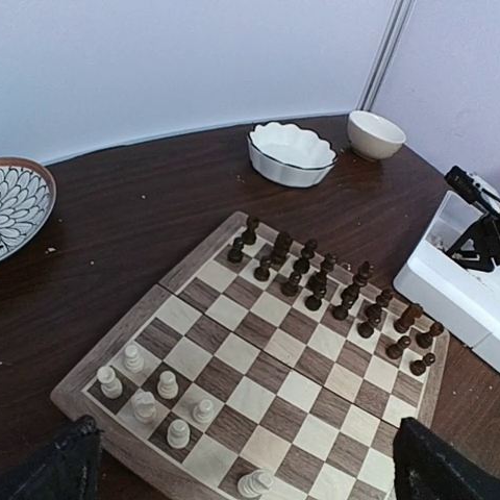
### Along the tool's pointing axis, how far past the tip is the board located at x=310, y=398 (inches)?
about 5.5 inches

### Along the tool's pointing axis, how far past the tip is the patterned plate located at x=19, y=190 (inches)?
about 12.7 inches

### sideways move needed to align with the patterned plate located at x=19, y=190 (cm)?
left 29.9 centimetres

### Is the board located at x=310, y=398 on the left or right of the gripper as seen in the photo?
right

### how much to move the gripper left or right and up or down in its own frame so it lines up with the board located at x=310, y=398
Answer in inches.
right 2.0 inches, down 5.1 inches

